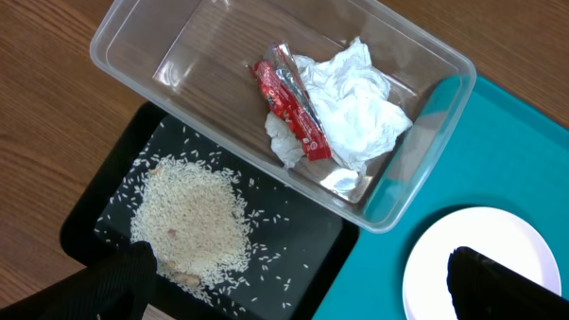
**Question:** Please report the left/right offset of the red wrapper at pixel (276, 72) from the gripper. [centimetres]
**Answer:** left: 2.9

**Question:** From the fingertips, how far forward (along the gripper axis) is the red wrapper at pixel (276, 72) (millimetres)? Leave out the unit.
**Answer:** 254

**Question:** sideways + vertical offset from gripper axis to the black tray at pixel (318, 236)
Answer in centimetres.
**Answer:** right: 1.7 and down: 17.8

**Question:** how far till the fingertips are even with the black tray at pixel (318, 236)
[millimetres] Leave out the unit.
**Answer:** 210

